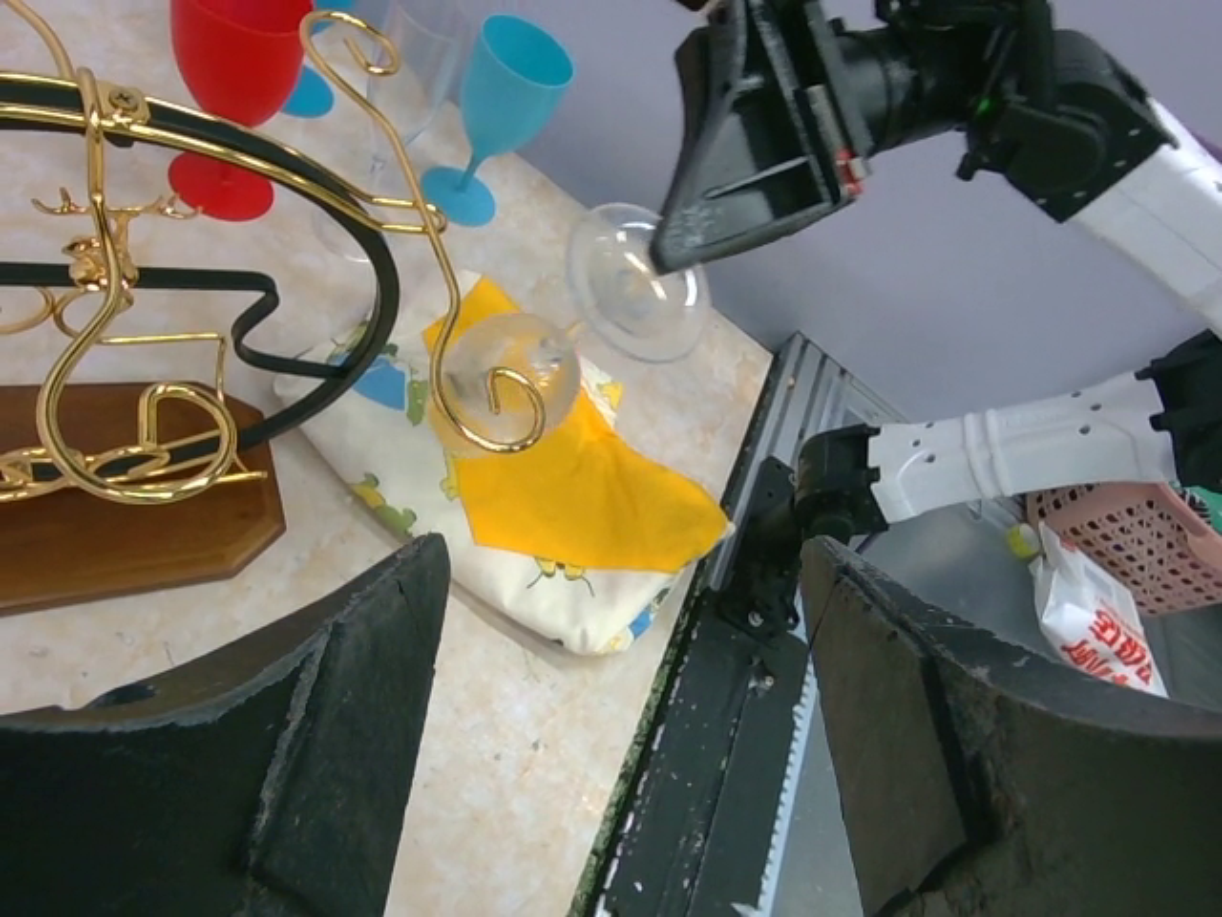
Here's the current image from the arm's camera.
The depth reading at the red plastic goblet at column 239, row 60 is 0.468 m.
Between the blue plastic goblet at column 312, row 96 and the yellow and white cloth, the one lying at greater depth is the blue plastic goblet.
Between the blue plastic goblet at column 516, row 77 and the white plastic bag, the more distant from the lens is the white plastic bag.
